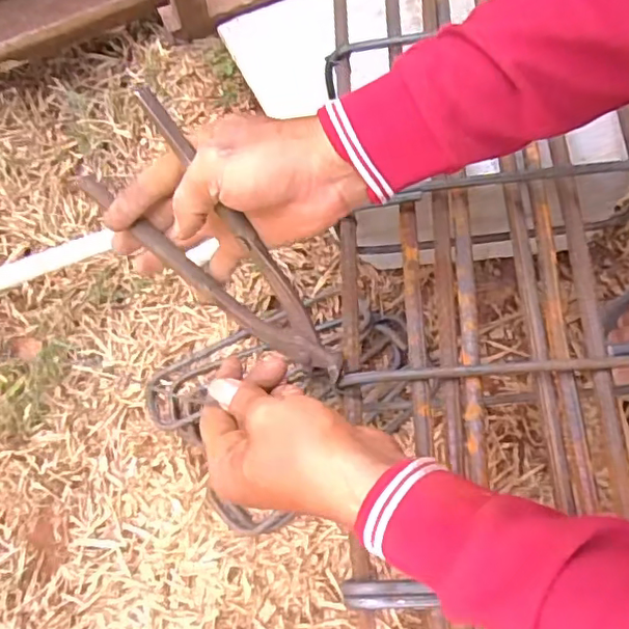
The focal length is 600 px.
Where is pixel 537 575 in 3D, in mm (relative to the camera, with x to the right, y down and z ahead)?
(90, 105, 242)

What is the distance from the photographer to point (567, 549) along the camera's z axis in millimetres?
247

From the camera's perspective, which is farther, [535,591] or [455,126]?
[455,126]

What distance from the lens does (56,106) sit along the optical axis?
0.771 m

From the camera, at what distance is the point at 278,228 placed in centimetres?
35.8

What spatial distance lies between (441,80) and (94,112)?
604 millimetres

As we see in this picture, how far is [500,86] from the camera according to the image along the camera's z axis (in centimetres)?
30.6

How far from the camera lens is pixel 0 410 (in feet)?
2.177

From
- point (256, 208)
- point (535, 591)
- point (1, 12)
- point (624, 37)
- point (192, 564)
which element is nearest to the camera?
point (535, 591)

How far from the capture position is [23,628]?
0.572 m

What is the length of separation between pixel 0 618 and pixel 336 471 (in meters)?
0.475

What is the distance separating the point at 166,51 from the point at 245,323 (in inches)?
19.75

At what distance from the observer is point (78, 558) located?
0.599 metres

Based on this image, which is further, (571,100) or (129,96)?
(129,96)

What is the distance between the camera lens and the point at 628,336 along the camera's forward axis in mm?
523

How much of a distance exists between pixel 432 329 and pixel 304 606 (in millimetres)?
300

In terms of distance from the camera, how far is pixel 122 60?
0.788m

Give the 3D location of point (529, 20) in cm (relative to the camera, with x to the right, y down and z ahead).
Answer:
(10.3, -14.1, 28.9)

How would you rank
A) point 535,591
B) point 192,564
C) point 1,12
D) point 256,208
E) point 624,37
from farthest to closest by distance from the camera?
point 1,12 > point 192,564 > point 256,208 > point 624,37 > point 535,591

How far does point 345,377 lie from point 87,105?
22.77 inches

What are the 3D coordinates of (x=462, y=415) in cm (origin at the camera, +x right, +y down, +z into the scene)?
(9.8, 6.7, 40.0)

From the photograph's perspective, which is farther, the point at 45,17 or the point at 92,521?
the point at 45,17

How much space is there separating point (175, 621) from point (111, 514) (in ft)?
0.418
